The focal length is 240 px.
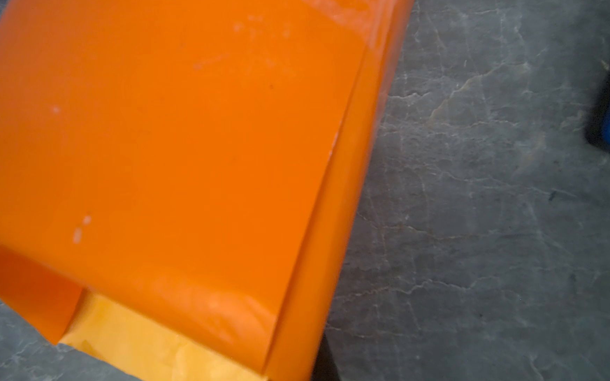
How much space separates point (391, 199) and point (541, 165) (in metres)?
0.078

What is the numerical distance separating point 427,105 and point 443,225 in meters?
0.064

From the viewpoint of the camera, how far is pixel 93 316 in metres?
0.132

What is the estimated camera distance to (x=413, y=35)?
0.144 m

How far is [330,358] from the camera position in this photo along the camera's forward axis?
0.069 meters

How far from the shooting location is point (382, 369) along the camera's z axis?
0.115 metres

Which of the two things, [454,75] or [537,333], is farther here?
[454,75]

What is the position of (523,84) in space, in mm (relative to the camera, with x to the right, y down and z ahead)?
(121, -55, 131)

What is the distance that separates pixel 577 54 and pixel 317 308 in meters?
0.189

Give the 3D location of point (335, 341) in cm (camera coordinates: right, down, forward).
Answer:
(1.6, 7.2, 11.9)

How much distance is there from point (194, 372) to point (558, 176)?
8.24 inches

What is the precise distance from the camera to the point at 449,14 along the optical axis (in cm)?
14.3

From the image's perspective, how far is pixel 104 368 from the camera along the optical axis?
0.132m

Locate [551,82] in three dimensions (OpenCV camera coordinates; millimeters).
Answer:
(135, -55, 129)

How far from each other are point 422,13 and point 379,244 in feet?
0.444

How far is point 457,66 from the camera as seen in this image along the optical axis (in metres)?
0.137

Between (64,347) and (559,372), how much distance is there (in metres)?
0.256

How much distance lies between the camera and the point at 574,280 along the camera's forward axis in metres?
0.112

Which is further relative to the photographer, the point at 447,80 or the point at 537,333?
the point at 447,80

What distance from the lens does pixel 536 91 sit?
129mm
